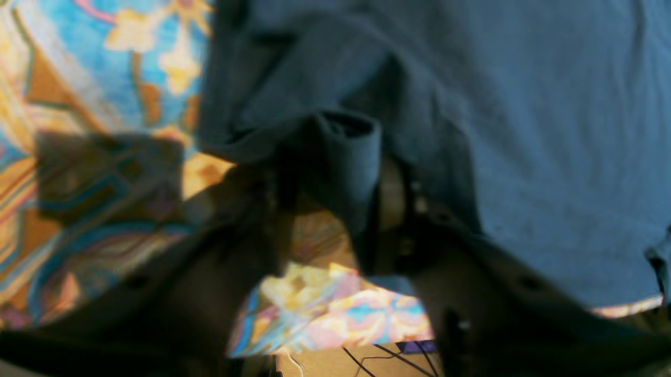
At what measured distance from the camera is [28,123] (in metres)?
0.09

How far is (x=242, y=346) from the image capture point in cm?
13.7

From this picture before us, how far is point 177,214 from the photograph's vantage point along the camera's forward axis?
113mm

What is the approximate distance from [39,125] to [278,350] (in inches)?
5.28

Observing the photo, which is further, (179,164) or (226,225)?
(179,164)

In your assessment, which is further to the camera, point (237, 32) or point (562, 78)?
point (562, 78)

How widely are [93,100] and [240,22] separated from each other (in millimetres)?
57

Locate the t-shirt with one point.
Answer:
(346, 152)

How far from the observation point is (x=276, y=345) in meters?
0.14

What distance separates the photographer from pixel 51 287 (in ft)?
0.34

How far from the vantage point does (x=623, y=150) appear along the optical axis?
0.17 m

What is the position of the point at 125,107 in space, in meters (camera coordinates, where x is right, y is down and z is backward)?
(-0.075, -0.030, -0.099)

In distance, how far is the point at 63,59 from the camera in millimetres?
90

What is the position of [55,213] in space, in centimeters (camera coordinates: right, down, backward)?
(-10.0, 0.8, -9.8)

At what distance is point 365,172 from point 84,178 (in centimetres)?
9.8

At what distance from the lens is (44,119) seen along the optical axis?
91 mm

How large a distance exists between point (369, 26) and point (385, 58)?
1.3cm

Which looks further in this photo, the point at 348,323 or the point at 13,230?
the point at 348,323
